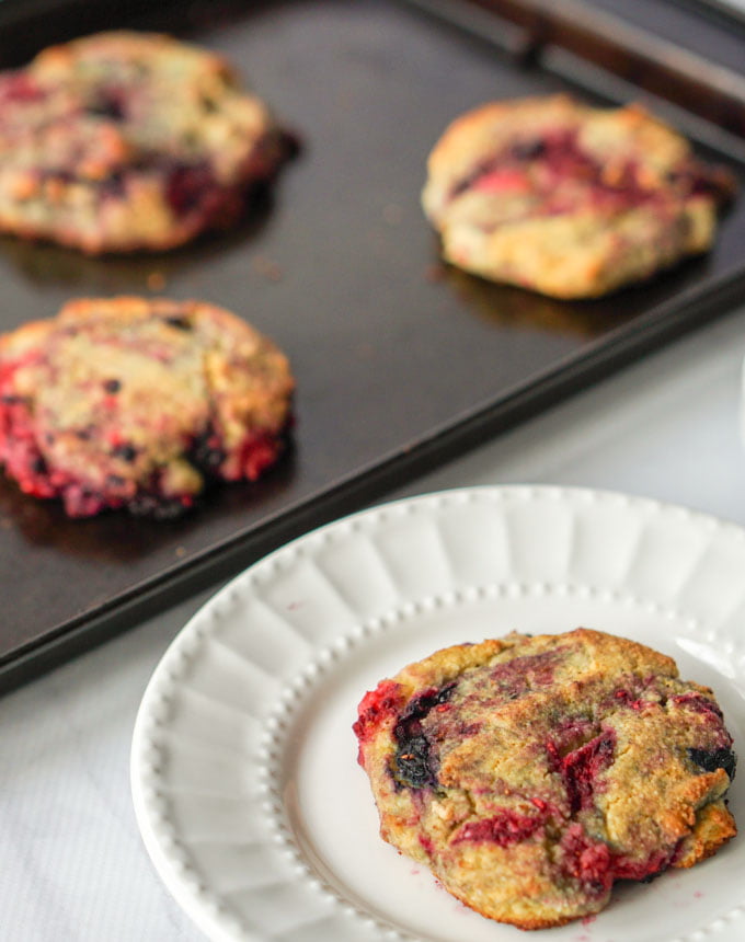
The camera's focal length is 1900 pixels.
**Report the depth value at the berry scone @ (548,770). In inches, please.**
About 15.9 inches from the camera.

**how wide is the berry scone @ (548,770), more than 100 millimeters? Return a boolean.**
false

